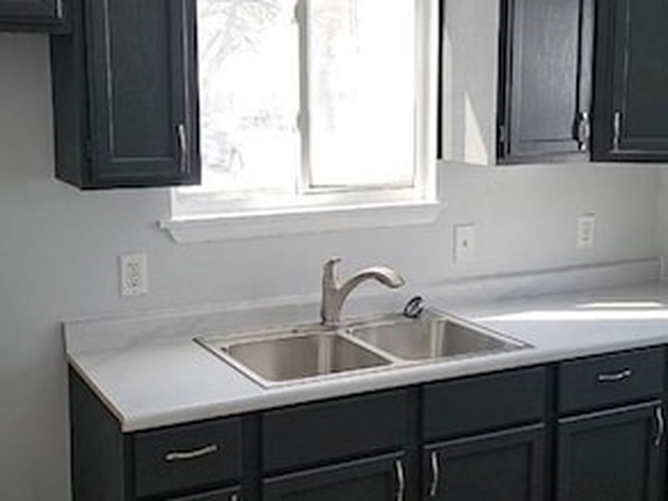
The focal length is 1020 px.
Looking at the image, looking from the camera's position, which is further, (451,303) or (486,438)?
(451,303)

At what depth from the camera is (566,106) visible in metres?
3.17

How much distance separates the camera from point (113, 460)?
8.00 ft

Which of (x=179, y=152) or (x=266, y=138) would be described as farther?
(x=266, y=138)

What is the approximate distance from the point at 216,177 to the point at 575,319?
3.95ft

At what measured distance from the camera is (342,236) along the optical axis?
10.5ft

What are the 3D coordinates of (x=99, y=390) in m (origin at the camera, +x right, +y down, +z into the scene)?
(-0.57, 0.34, 2.51)

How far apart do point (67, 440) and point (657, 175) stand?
2311 millimetres

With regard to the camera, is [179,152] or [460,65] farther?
[460,65]

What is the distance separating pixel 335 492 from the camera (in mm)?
2585

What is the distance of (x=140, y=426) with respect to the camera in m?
2.32

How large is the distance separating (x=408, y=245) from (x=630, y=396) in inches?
33.2

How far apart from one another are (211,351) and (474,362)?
0.72 metres

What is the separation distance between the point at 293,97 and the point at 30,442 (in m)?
1.25

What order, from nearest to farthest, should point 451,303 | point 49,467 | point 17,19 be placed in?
point 17,19 → point 49,467 → point 451,303

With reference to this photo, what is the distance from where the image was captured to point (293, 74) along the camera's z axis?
3.12 meters

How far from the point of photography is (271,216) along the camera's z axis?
10.0 ft

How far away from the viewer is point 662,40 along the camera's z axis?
3119mm

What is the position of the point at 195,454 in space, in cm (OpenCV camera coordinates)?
(-32, 47, 240)

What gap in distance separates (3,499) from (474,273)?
1628 millimetres

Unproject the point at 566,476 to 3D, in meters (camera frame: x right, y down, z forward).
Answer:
(0.68, 0.66, 2.94)

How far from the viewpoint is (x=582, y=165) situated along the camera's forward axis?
11.9ft

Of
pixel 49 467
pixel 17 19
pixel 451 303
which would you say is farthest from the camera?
pixel 451 303
